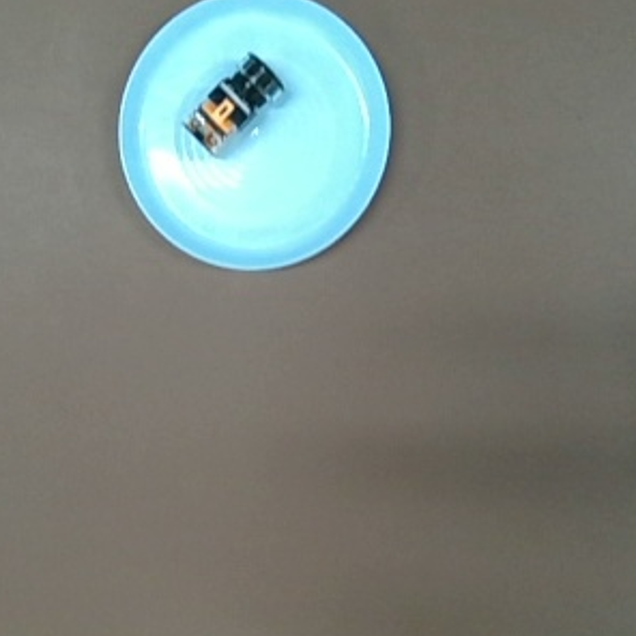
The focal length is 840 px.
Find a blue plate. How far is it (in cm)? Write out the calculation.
Location: (293, 181)
Edges: (119, 129), (389, 129)
Size in pixels = 389 - 119 = 270 px
True size: about 18.5 cm
Distance from the camera = focal length * true size / size in pixels = 840 * 18.5 / 270 = 57.6 cm
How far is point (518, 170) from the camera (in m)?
0.57
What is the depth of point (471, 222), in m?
0.58
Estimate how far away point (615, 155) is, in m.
0.56
